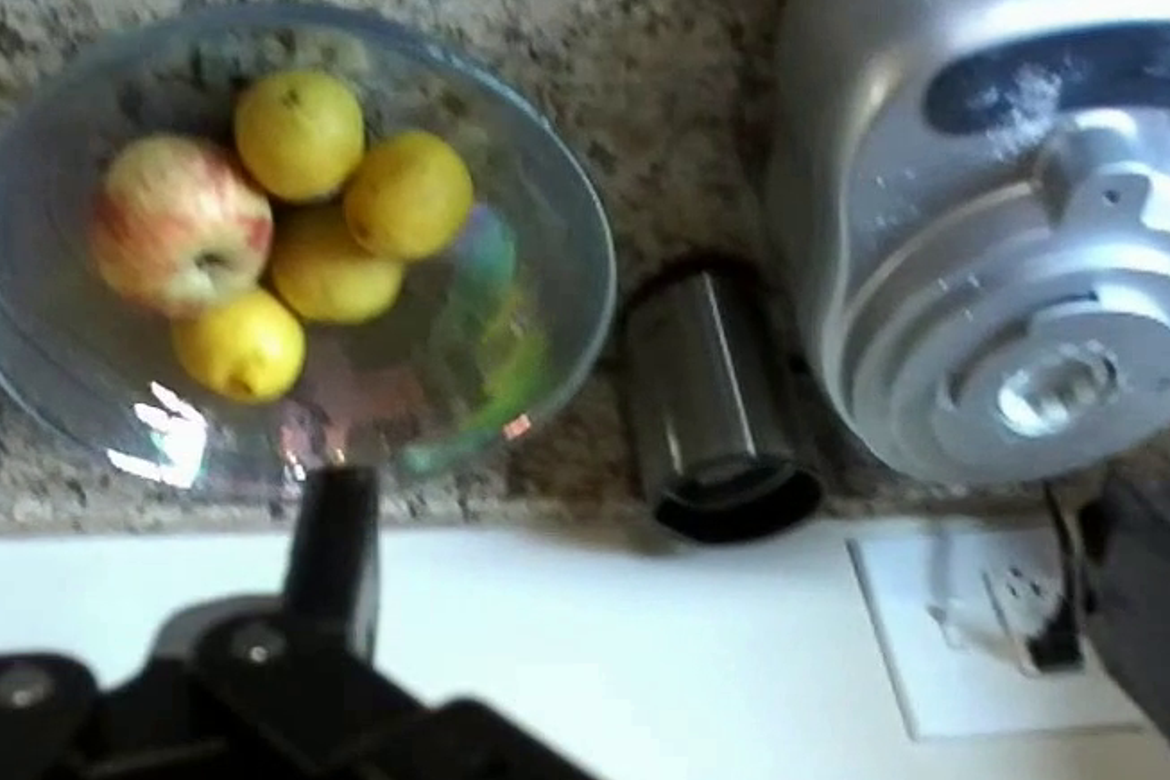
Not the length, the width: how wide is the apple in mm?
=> Around 83 mm.
